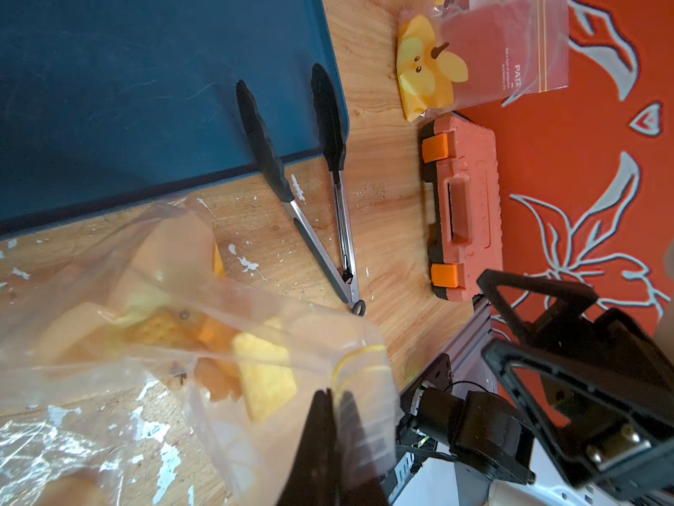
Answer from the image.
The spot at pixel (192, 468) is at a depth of 231 millimetres.
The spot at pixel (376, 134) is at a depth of 381 millimetres.
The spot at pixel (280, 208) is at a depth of 282 millimetres.
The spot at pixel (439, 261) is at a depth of 449 millimetres.
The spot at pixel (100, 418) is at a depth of 192 millimetres.
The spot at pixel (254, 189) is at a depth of 262 millimetres.
